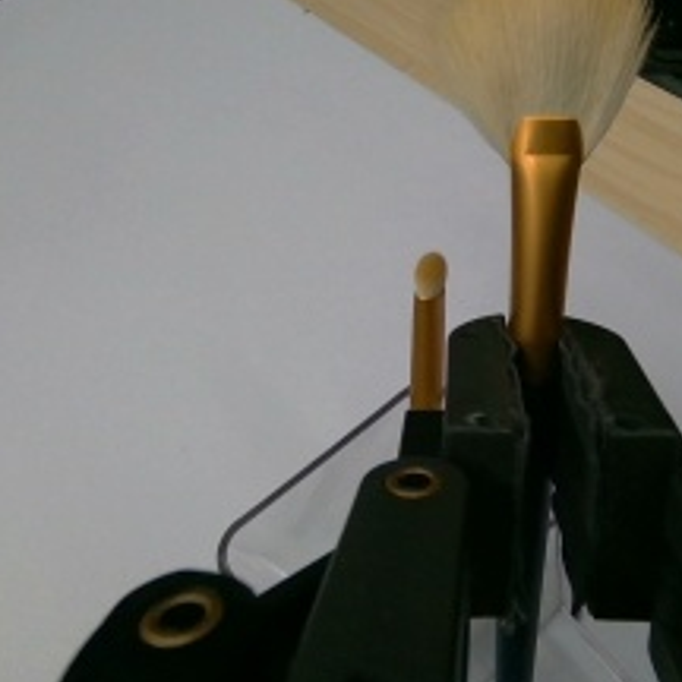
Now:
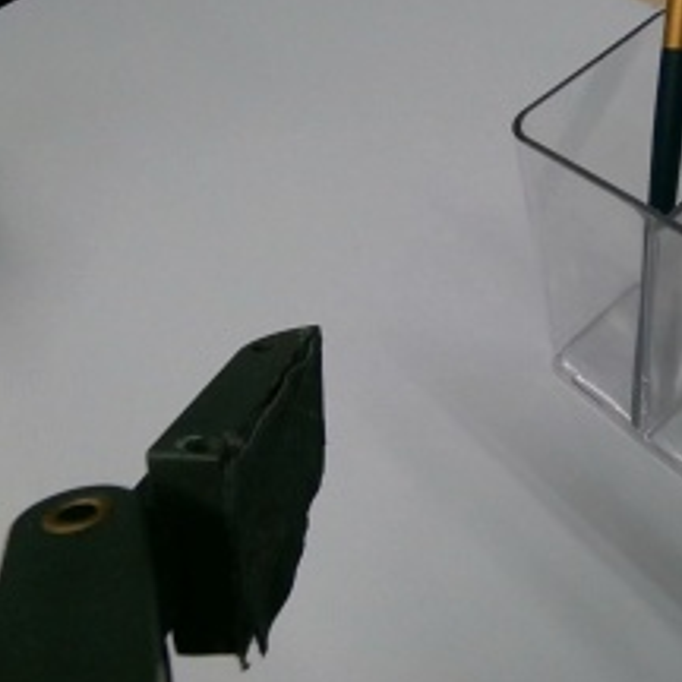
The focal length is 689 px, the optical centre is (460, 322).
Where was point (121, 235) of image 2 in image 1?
out of view
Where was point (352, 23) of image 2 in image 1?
[229, 143]
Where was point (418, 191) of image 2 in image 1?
[257, 381]
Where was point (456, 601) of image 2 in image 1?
out of view
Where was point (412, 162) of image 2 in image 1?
[257, 342]
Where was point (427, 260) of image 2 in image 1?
[250, 475]
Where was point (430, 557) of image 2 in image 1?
out of view
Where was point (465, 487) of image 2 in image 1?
out of view
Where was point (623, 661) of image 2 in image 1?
out of view
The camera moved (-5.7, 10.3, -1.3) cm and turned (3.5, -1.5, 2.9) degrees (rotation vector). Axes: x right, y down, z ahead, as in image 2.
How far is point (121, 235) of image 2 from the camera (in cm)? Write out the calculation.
Same point in image 1: out of view, so can't triangulate
Estimated depth ~ 32.4 cm
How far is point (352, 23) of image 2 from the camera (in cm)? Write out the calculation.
Same point in image 1: (229, 143)
Lens distortion: small
With the camera's turn undone = (229, 143) rotated by (-3.5, 1.5, -2.9) degrees = (244, 200)
Shift in y = 200 - 23 = 177 px
Pixels from centre = 200 - 322 = -122 px
Depth = (focal length * move down - pixels from centre * move ahead) / shift = (689 * 10.3 - (-122) * (-1.3)) / 177 = (7096.7 - 158.6) / 177 = 6938.1 / 177 = 39.2 cm
